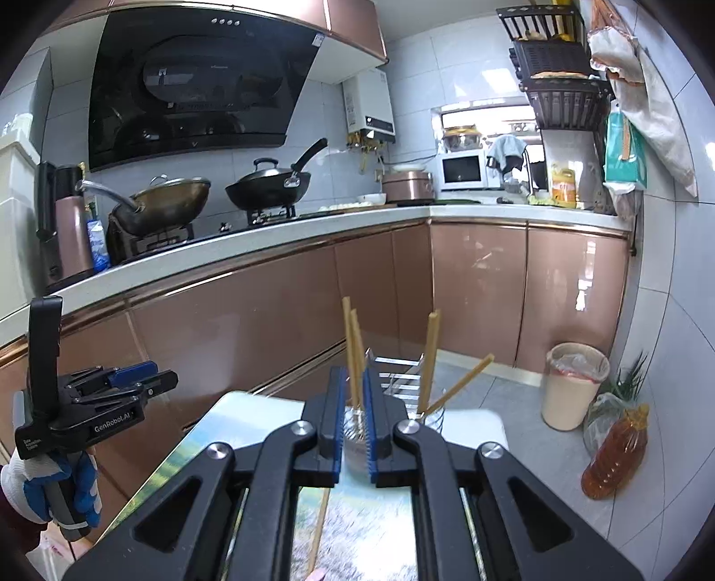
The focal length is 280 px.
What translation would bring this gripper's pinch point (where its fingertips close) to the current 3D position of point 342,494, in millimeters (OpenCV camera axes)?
(-17, 238, 191)

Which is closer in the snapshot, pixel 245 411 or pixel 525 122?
pixel 245 411

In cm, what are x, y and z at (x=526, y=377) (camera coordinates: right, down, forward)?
(79.3, 34.8, 104.6)

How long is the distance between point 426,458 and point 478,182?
165.3cm

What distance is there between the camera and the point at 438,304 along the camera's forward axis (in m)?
1.270

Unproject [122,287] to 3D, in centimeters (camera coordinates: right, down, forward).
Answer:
(-42.5, -2.6, 37.2)

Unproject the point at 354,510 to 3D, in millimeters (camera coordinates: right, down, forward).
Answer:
(2, 282, 293)

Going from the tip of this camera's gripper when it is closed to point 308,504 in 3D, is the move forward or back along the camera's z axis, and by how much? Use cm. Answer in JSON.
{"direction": "forward", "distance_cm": 17.6}

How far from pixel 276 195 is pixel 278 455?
2.883ft

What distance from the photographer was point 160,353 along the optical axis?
0.451 meters

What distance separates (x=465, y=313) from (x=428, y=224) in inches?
17.11

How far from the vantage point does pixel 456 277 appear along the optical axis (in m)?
1.157

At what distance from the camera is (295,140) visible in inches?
47.37

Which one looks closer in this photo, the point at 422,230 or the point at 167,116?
the point at 167,116

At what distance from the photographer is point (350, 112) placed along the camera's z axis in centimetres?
134.3

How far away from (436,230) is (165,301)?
1.066 metres

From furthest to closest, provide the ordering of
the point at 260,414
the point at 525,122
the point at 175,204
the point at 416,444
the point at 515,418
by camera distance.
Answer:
the point at 525,122 > the point at 515,418 > the point at 175,204 > the point at 260,414 > the point at 416,444

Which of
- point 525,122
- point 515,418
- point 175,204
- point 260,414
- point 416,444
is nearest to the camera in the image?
point 416,444

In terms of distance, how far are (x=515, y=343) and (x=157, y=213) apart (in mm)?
1366

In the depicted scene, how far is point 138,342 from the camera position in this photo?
0.412 m

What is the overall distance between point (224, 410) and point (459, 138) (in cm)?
176.9

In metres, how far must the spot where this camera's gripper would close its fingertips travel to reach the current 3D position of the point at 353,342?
0.238

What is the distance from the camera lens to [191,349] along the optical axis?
50.3 cm

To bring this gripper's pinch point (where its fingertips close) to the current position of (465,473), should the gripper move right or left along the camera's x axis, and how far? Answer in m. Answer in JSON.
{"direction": "right", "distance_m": 0.031}

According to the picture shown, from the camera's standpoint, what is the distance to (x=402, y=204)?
4.825ft

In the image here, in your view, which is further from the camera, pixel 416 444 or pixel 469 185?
pixel 469 185

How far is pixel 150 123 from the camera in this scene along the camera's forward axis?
597mm
